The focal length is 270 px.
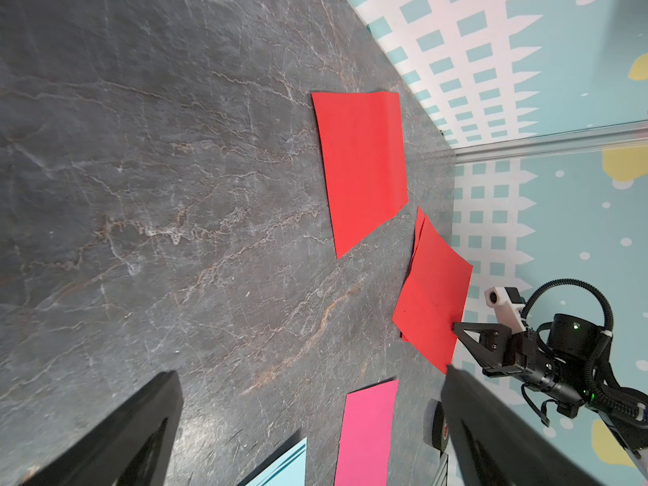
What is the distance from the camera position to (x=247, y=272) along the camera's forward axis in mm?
189

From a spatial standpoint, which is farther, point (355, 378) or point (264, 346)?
point (355, 378)

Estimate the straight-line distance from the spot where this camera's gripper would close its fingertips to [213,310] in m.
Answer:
0.097

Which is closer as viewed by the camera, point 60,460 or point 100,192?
point 60,460

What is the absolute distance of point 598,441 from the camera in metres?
0.579

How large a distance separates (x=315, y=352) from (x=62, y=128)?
0.757ft

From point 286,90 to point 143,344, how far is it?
0.189 meters

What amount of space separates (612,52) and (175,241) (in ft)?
1.921

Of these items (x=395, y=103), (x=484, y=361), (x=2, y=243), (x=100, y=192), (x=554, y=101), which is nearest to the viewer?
(x=2, y=243)

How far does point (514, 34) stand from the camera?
36.5 centimetres

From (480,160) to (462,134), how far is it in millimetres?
113

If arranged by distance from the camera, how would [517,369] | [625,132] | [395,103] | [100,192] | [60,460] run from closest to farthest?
[60,460] < [100,192] < [395,103] < [517,369] < [625,132]

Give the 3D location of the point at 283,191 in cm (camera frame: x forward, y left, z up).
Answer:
(21.3, 3.2, 3.9)

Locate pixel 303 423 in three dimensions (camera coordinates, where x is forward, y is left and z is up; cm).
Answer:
(24.8, 1.9, -15.2)

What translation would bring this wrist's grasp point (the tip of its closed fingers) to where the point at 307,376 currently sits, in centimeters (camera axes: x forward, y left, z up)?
(15.3, 0.9, -6.5)

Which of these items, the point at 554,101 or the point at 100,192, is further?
the point at 554,101

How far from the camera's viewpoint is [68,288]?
0.111m

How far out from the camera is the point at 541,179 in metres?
0.657

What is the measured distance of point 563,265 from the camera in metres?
0.627

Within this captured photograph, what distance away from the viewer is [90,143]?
4.50 inches

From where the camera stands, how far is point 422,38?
14.75 inches

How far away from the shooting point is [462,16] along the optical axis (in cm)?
33.9

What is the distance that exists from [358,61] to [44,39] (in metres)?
0.270

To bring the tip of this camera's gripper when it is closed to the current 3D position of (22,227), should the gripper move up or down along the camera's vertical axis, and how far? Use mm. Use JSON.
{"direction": "up", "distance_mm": 54}

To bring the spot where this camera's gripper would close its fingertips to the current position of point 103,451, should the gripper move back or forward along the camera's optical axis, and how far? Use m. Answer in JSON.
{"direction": "back", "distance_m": 0.035}

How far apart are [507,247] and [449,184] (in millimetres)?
210

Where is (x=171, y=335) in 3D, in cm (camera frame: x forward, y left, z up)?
(14.8, 8.6, -4.8)
